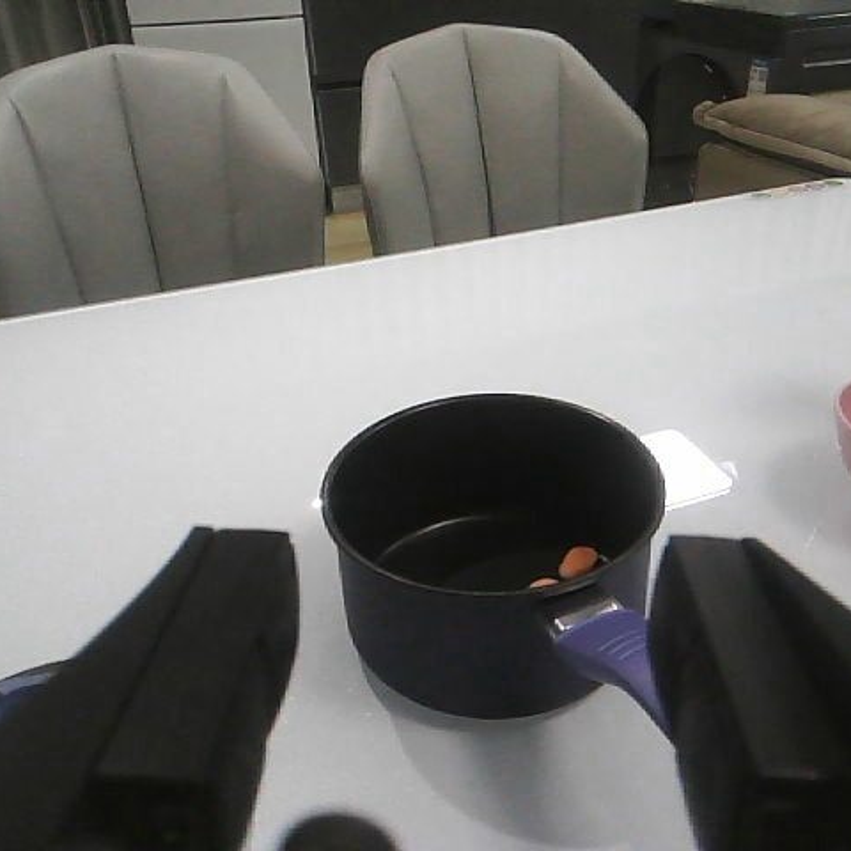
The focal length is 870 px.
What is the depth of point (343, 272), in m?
0.904
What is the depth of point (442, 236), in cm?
132.9
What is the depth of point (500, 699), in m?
0.398
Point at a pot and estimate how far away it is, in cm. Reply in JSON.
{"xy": [460, 500], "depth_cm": 52.1}
